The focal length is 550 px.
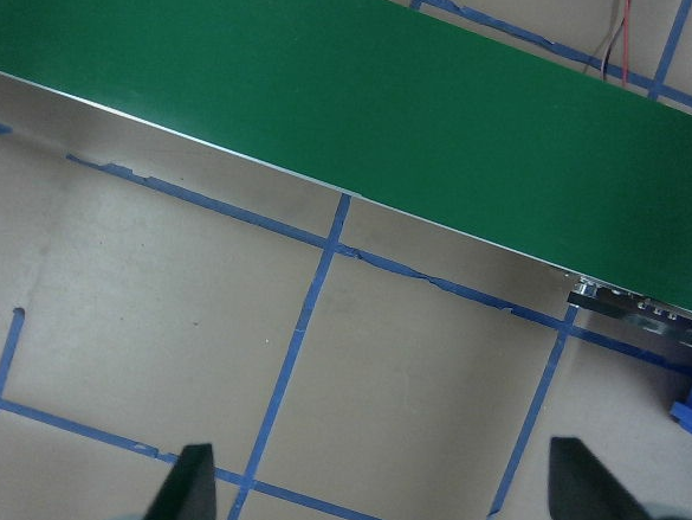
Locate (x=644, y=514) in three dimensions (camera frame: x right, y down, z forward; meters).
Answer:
(0.061, 0.052, 0.113)

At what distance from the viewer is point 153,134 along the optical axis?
488mm

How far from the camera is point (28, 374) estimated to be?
1.658ft

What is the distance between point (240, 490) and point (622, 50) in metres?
0.54

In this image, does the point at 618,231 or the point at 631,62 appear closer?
the point at 618,231

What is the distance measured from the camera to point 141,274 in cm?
50.1

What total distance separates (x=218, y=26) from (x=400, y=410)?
37.0cm

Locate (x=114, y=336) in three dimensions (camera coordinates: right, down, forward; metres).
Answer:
(-0.214, 0.071, 0.506)

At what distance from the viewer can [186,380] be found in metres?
0.51

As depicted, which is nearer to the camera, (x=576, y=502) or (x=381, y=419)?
(x=576, y=502)

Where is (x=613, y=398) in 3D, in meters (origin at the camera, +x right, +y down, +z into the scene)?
(0.257, 0.133, 0.533)

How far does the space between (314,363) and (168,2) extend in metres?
0.33

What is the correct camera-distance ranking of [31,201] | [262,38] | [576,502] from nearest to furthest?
[576,502]
[262,38]
[31,201]

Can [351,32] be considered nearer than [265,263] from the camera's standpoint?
Yes

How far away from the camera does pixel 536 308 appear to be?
1.708ft

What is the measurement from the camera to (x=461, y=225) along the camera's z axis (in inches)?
17.14

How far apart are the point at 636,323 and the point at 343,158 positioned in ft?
0.95

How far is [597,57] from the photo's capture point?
1.637 feet

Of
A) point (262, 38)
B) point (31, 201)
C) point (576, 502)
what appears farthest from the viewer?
point (31, 201)

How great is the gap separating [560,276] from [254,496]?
0.36 meters

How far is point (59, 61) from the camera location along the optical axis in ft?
1.35

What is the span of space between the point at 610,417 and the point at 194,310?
410mm

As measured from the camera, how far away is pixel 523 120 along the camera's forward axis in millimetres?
433
